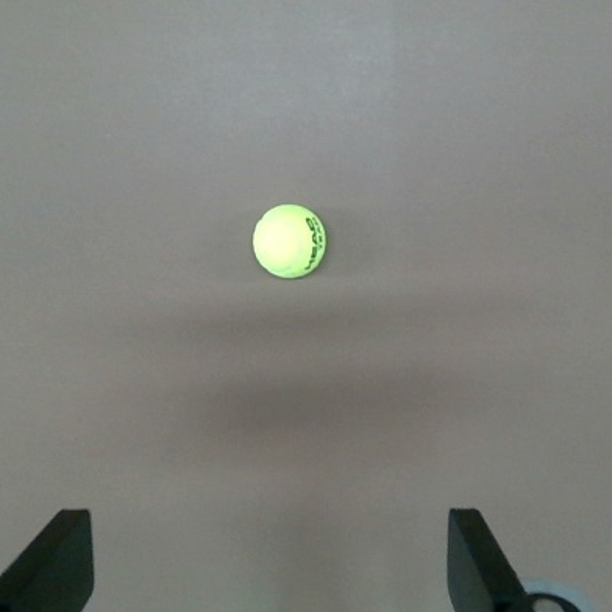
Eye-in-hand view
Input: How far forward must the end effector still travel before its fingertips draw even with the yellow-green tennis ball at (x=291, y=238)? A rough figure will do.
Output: 0.37 m
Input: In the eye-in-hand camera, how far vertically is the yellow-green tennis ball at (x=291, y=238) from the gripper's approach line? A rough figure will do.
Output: Up: 0.08 m
